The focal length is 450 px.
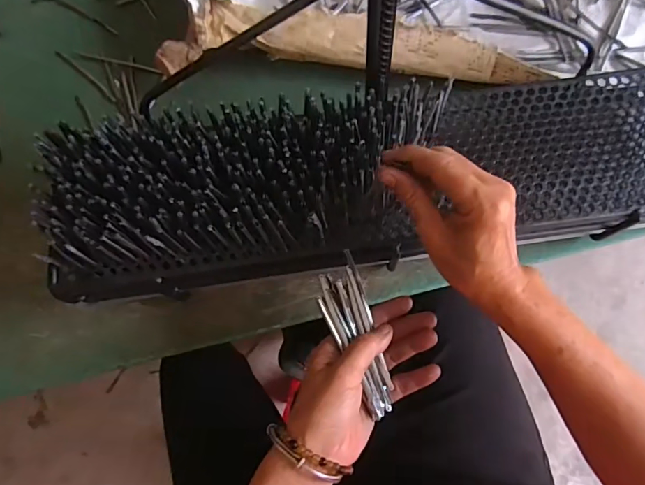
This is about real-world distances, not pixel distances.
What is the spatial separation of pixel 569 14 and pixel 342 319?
18.23 inches

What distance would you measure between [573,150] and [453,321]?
8.02 inches

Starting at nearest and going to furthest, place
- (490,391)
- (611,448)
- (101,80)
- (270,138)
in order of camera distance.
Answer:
(611,448) < (270,138) < (490,391) < (101,80)

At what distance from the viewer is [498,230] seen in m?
0.271

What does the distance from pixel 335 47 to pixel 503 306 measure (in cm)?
34.0

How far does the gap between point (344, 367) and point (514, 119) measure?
0.928 ft

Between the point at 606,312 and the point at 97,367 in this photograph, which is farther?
the point at 606,312

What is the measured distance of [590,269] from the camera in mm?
1041

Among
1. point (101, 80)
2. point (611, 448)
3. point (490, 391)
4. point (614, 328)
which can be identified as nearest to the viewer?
point (611, 448)

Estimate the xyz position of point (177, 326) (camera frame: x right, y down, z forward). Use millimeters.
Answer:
(-148, 86, 468)

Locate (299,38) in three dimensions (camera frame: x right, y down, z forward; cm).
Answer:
(-2.4, -22.1, 49.3)

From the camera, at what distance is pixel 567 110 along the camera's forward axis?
40.9 centimetres

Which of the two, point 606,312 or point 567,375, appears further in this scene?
point 606,312

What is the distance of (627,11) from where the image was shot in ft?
1.683

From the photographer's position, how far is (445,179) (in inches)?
10.82

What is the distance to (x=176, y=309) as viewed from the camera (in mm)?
467

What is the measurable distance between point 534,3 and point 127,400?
3.610 feet

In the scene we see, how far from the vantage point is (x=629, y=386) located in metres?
0.279

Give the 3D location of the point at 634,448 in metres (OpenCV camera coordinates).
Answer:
(0.204, 0.135, 0.274)

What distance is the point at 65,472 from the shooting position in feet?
3.343

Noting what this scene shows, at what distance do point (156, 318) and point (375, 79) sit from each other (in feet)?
1.046

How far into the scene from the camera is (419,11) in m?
0.541

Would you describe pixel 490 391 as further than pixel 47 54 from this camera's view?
No
